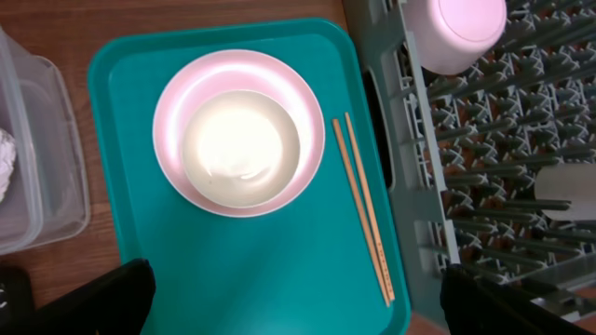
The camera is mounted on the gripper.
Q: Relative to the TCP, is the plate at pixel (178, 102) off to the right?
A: No.
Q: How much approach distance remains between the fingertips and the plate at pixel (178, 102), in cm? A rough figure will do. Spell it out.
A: Twenty-six centimetres.
